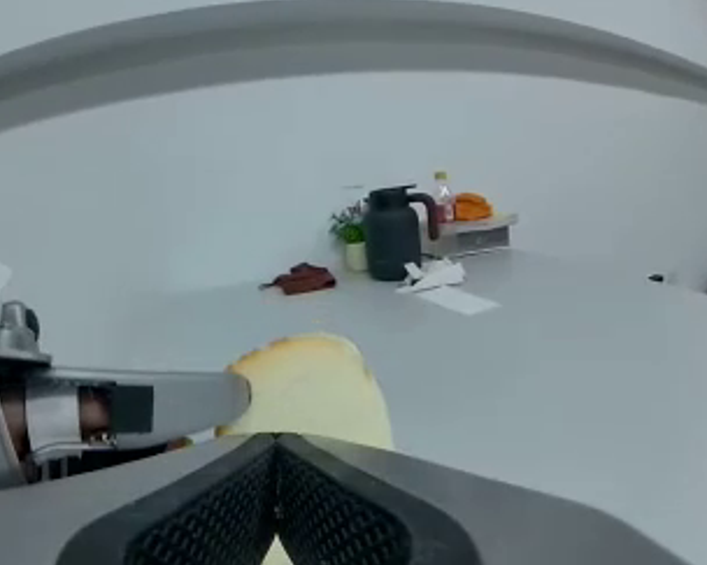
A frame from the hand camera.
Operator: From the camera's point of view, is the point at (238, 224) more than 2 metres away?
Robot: No.
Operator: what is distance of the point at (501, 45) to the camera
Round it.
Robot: 1.05 metres.
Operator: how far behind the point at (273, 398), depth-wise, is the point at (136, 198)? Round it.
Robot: 0.62 metres.
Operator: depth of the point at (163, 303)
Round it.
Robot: 0.81 metres.
